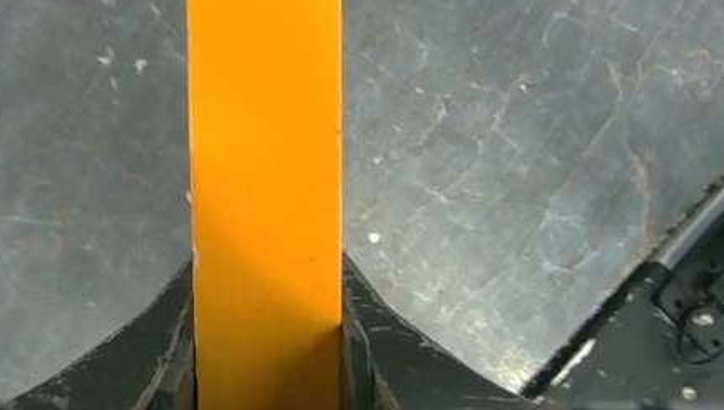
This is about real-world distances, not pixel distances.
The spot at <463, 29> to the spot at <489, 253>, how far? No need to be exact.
around 0.17 meters
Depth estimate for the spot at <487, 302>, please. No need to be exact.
around 0.53 meters
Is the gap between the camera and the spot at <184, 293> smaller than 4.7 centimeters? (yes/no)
no
